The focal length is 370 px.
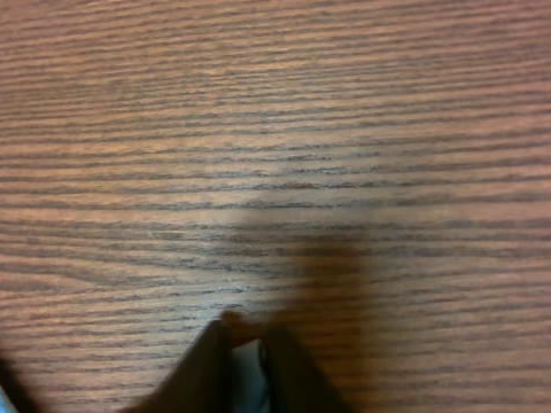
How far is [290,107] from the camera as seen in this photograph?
10.8 cm

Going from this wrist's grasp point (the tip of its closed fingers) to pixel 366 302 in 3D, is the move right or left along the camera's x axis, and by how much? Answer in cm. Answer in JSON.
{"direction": "right", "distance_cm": 3.1}

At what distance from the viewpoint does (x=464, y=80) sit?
0.356ft

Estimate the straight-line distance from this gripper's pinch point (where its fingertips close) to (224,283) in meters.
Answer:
0.02

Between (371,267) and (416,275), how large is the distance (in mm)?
12

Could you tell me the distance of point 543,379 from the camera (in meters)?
0.10

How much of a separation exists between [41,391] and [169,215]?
0.06 metres

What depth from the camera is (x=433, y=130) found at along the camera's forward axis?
0.349 ft

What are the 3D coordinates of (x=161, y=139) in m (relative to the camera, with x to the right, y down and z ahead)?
(-0.034, -0.020, 0.109)

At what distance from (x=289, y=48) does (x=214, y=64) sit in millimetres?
23

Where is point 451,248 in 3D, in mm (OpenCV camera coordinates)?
(46, 11, 101)

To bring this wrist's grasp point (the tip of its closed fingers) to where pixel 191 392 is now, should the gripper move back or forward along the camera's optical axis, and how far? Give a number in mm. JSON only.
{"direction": "back", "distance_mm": 36}

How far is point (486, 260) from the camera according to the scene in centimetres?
10.1

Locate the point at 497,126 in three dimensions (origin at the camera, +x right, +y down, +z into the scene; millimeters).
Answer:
(61, -22, 106)

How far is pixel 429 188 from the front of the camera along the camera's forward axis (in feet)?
0.34

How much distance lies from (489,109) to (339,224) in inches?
2.07

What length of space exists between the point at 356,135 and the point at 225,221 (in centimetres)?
4.4

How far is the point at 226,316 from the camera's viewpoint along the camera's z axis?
0.328ft

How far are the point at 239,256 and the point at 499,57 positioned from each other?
3.63 inches

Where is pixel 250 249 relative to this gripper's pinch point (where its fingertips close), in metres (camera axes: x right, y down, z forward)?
(0.001, -0.023, 0.008)

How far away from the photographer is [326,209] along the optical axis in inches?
4.08

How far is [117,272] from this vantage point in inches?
4.03
